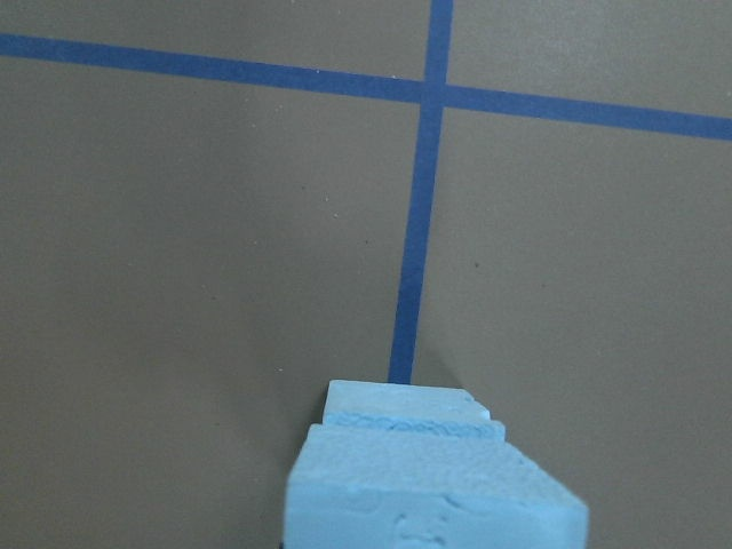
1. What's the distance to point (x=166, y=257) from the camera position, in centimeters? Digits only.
22.6
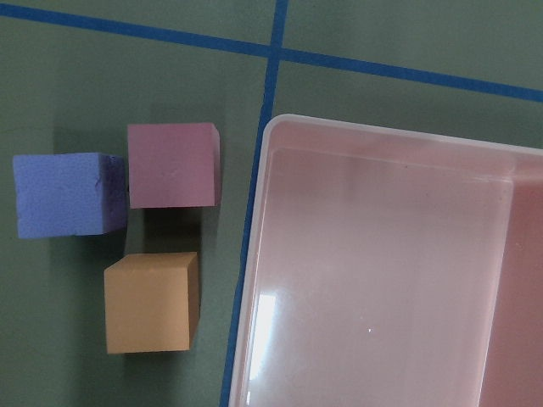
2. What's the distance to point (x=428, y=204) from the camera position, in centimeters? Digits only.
35.3
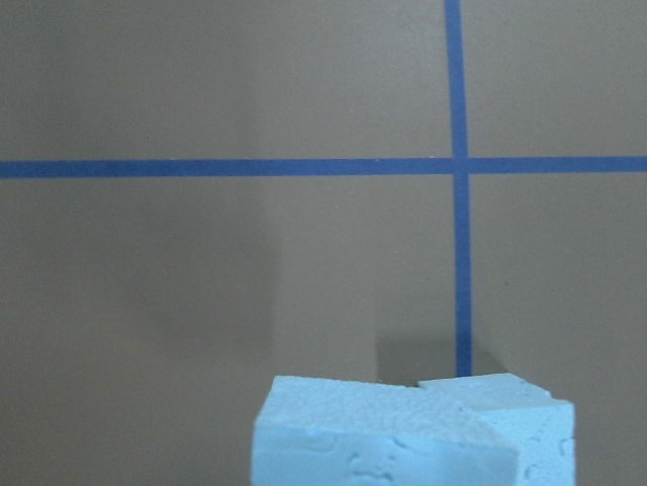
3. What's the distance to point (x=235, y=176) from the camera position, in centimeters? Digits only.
26.7
